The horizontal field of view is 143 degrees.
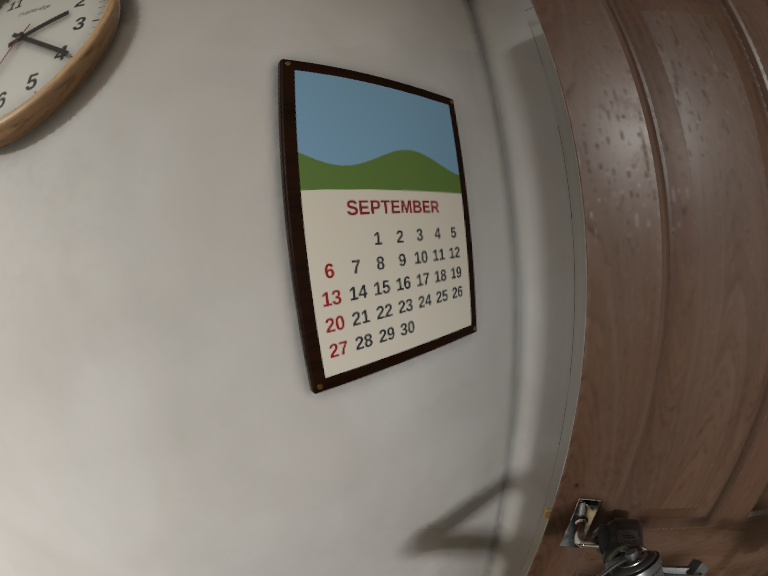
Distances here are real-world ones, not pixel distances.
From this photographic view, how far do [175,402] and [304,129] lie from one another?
0.375 m

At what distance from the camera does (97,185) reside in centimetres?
22.4

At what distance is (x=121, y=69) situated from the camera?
0.687ft

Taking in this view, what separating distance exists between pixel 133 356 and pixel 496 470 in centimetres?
87.6

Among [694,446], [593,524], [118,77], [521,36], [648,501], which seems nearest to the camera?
[118,77]

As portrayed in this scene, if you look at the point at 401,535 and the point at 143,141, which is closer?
the point at 143,141

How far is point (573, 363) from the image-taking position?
58.1cm

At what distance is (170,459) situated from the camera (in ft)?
0.926

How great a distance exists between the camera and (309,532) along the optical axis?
400 millimetres

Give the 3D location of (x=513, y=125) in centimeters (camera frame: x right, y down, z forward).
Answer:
(29.7, -37.3, 59.7)

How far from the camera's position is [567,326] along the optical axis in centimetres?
58.6

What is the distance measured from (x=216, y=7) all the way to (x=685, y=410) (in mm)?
870

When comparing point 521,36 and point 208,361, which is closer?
point 208,361

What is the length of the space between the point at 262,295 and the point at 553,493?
2.875ft

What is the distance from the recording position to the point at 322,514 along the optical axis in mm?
414

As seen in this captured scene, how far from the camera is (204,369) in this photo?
0.315m

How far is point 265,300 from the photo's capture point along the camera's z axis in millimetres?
358

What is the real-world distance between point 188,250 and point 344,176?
8.64 inches

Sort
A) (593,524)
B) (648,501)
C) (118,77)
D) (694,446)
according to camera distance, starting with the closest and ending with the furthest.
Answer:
(118,77), (694,446), (648,501), (593,524)

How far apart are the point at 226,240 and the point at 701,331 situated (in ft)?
1.988

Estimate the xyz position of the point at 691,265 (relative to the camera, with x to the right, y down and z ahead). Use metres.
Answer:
(0.379, -0.028, 0.245)

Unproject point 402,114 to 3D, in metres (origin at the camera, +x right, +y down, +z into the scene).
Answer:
(0.030, -0.278, 0.441)

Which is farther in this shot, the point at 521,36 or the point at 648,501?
the point at 521,36
